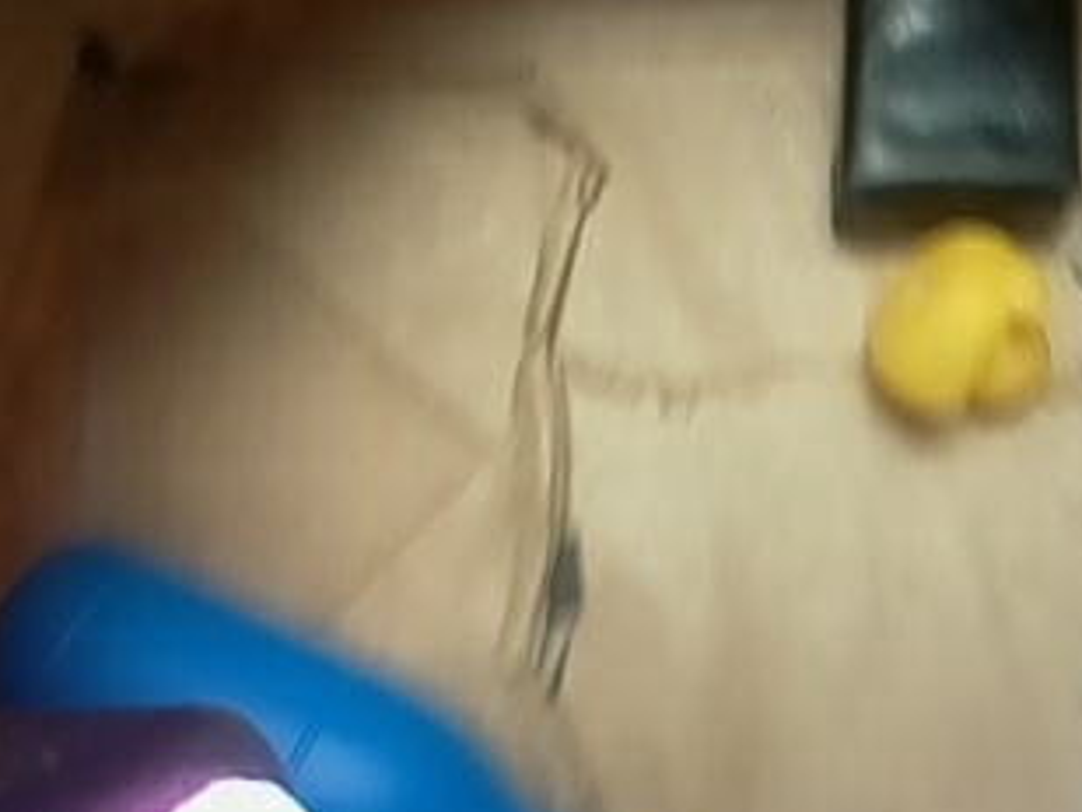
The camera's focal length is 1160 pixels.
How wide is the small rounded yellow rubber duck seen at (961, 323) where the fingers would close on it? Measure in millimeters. 29 mm
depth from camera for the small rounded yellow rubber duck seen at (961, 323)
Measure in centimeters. 19.3 cm
